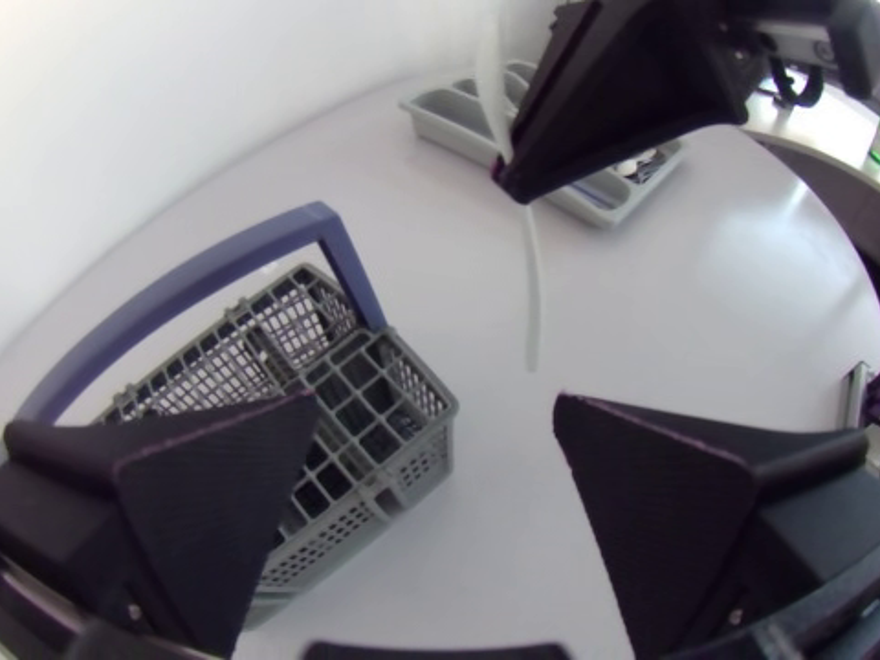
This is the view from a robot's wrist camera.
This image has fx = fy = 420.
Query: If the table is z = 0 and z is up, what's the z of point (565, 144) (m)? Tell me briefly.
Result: Its height is 0.250 m.
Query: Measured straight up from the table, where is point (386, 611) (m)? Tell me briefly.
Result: Its height is 0.000 m.
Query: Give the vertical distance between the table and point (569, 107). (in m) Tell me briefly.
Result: Its height is 0.261 m.
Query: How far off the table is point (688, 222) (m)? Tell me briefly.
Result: Its height is 0.000 m.
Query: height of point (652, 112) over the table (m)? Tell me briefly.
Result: Its height is 0.262 m.
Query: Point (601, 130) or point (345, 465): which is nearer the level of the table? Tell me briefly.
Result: It's point (345, 465).
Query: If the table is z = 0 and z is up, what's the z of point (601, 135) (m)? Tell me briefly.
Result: It's 0.253 m up.
